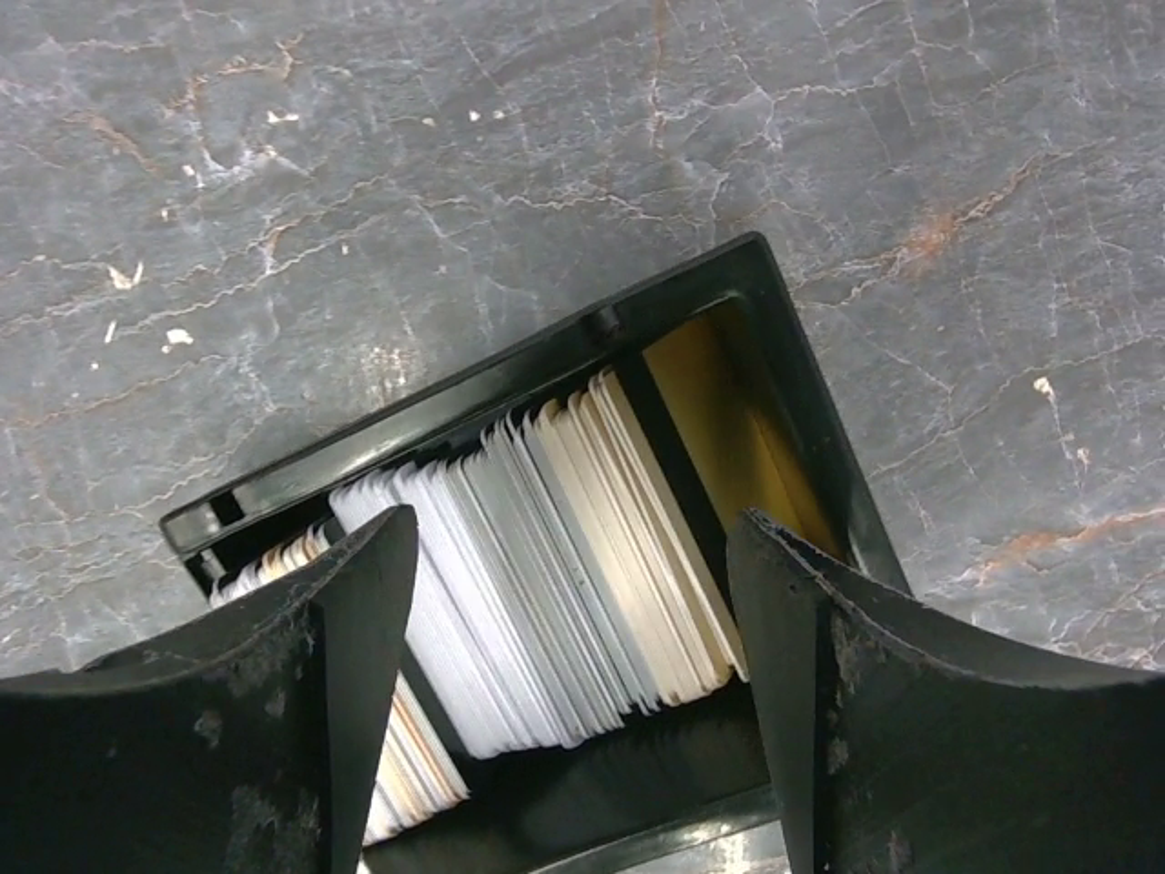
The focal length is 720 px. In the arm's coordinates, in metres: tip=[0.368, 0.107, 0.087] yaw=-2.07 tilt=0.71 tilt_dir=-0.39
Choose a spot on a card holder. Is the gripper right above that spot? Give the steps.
Card holder: at (701, 345)
Going straight down, the gripper lands at: (579, 491)
Error right in the image ≈ 0.028 m
Error up in the image ≈ 0.036 m
Image right, in the arm's axes = (cos(yaw), sin(yaw)) = (cos(-2.07), sin(-2.07)) = (-0.479, -0.878)
Image up, in the arm's axes = (-sin(yaw), cos(yaw)) = (0.878, -0.479)
Move = error right × image right + error up × image up = 0.028 × (-0.479, -0.878) + 0.036 × (0.878, -0.479) = (0.018, -0.042) m
Goal = tip + move = (0.368, 0.107) + (0.018, -0.042) = (0.386, 0.065) m
Length of the move = √(0.018² + (-0.042)²) = 0.046 m
Lined up (within 0.02 m)? 0.046 ≥ 0.02, so no
